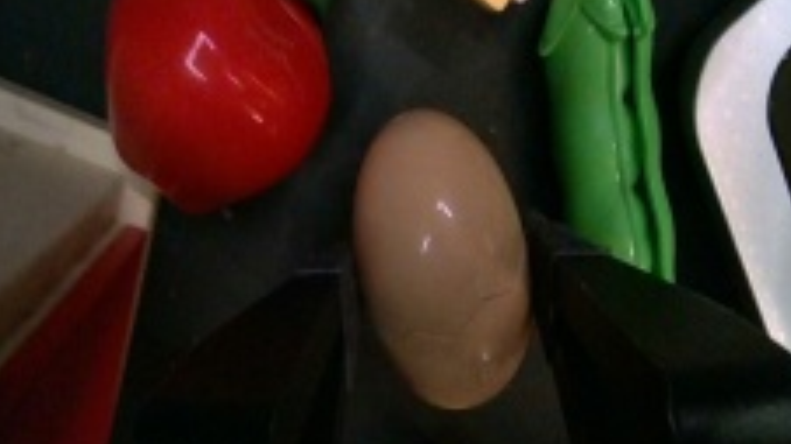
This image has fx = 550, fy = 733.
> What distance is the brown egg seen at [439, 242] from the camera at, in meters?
0.122m
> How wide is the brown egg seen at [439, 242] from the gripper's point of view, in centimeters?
3.9cm
